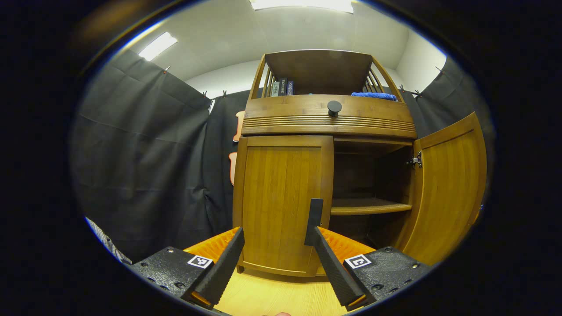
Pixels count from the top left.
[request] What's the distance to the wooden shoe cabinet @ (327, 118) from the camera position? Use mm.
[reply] About 366 mm
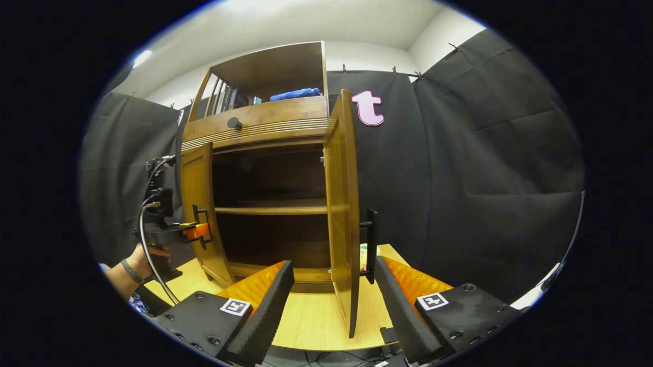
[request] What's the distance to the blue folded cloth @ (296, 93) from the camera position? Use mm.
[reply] About 482 mm
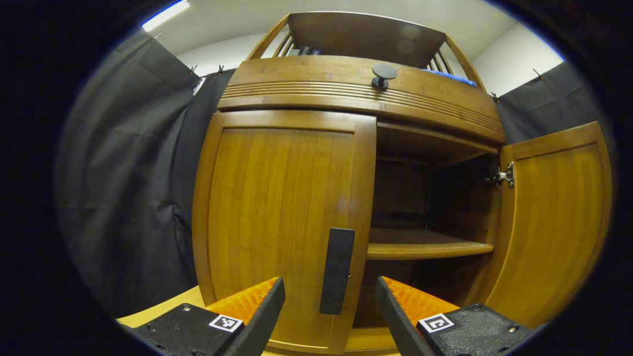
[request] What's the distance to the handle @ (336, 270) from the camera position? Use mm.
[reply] About 204 mm
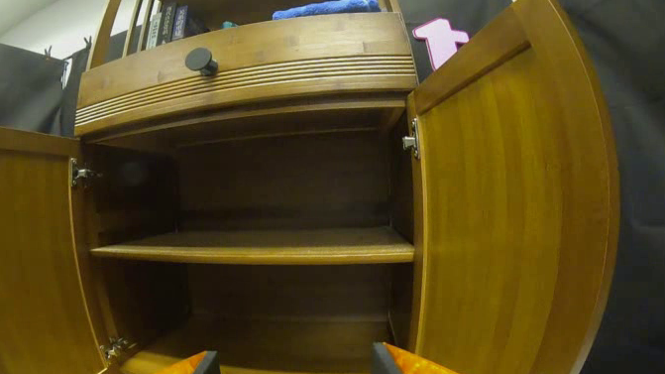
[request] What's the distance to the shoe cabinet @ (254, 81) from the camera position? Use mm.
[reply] About 401 mm
